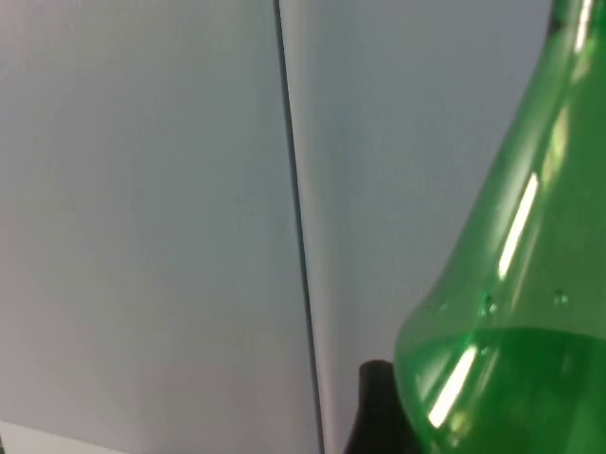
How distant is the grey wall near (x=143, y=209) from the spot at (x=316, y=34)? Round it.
around 0.14 meters
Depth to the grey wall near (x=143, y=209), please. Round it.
around 0.32 meters
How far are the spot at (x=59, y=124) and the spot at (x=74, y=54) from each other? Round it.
around 0.04 meters
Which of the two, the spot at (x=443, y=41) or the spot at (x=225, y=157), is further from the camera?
the spot at (x=225, y=157)
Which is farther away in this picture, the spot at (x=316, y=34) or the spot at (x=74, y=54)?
the spot at (x=74, y=54)
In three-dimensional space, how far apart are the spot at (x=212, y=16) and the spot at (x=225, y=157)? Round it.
around 0.07 meters
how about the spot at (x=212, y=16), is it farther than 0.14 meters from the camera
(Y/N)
Y
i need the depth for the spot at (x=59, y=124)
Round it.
around 0.33 meters
